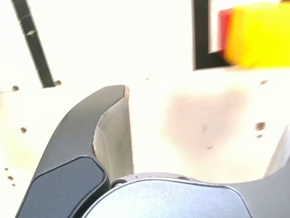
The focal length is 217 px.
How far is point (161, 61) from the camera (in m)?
0.239
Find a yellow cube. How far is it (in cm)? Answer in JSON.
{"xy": [267, 34], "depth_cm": 14.0}
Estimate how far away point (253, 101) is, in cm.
24.3
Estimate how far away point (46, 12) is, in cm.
23.6
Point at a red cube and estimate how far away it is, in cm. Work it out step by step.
Pixel: (225, 29)
Opposite edges: (218, 48), (225, 9)
Size in the image = sqrt((225 - 218)^2 + (48 - 9)^2) = 40 px
True size: about 3.7 cm
Distance from the camera = focal length * true size / size in the image = 217 * 3.7 / 40 = 20.1 cm
